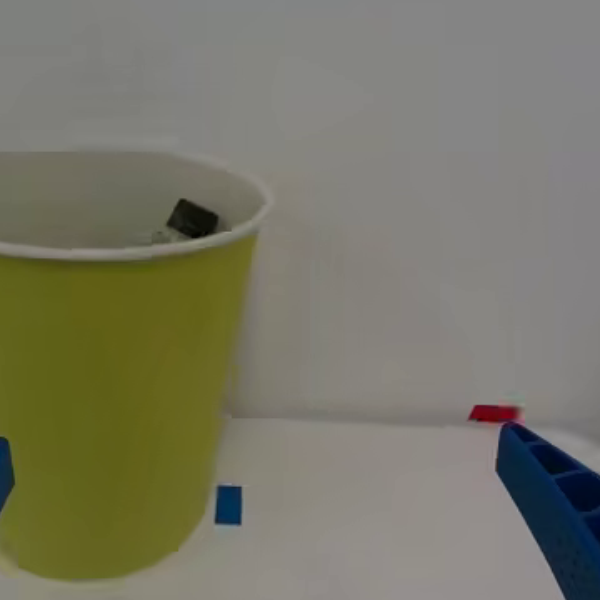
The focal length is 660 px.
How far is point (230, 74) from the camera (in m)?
0.442
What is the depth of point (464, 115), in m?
0.463
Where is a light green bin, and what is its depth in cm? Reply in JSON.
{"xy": [92, 392], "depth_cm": 33.1}
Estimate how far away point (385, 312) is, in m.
0.529
